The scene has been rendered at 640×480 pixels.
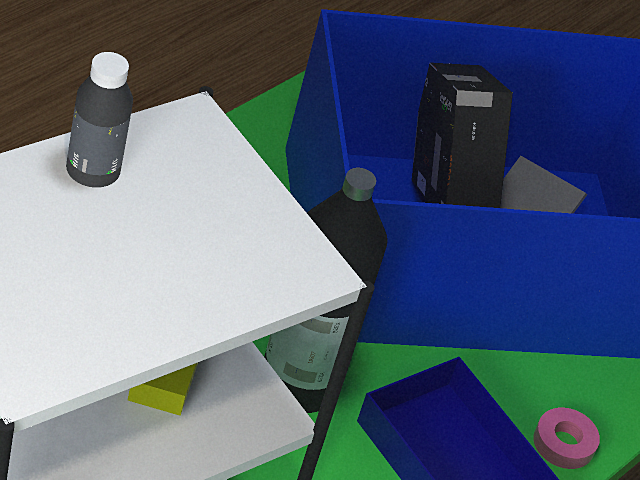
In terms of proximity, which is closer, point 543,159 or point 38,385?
point 38,385

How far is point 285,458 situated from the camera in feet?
6.67

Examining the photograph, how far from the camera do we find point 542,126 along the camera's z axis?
2.36m

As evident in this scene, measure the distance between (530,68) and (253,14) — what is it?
1241 mm

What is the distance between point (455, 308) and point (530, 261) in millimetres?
103

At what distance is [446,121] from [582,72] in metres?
0.23

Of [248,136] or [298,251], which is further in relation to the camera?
[248,136]

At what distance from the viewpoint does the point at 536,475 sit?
2.05 metres

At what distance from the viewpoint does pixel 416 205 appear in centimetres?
201.2

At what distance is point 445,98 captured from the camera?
216.8 centimetres

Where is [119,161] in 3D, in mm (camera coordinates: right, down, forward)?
(-170, -67, 1659)

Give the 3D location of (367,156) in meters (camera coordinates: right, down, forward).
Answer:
(0.058, -0.101, 2.370)

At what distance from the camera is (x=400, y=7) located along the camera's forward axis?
3.56 m

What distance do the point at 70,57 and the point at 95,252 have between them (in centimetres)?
171.8

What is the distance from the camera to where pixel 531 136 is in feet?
7.78

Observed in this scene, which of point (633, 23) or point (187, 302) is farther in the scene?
point (633, 23)

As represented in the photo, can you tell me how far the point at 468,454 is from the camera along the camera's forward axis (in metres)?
2.08

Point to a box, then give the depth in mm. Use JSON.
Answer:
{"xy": [461, 136], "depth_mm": 2122}
